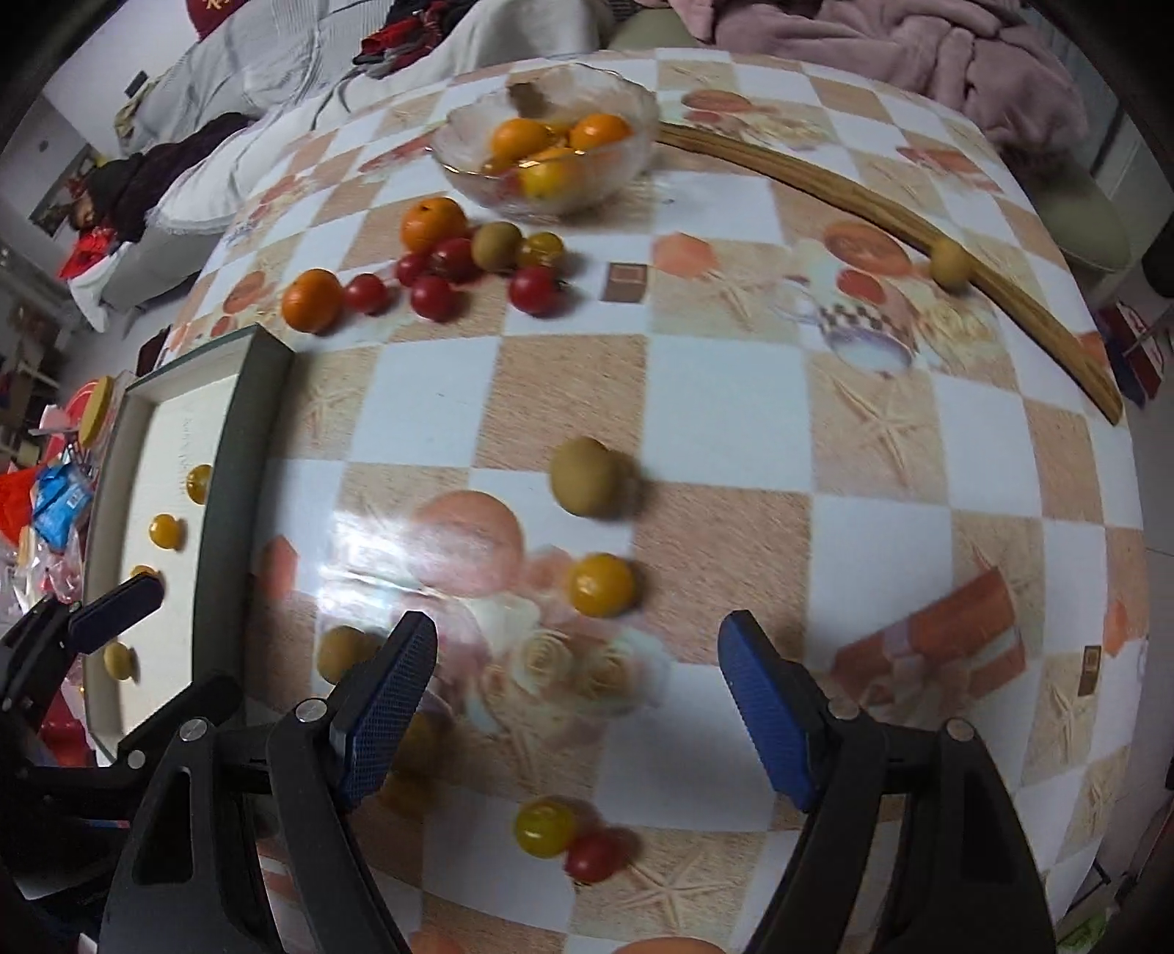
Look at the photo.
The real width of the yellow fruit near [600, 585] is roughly 2 centimetres.
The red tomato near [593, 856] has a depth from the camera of 12 centimetres.
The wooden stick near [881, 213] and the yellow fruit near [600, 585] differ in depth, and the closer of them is the yellow fruit.
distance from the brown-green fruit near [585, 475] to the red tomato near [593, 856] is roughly 13 centimetres
